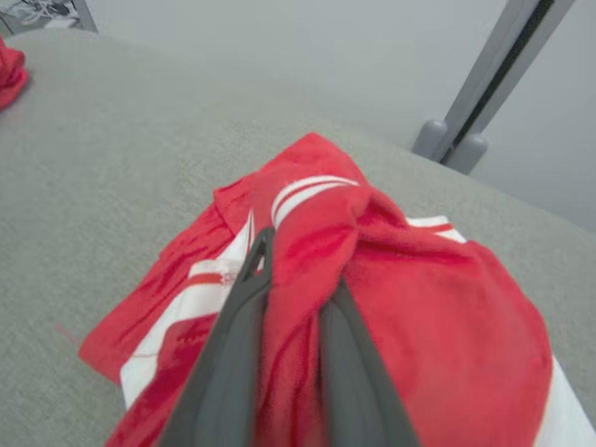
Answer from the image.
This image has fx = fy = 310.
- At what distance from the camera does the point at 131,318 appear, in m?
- 0.164 m
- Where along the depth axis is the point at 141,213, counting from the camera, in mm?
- 222 mm
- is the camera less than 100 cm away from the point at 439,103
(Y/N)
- Y
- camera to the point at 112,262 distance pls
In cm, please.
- 19.8 cm
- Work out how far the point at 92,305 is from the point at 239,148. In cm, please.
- 16.8 cm
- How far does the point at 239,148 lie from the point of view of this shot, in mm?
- 274 mm
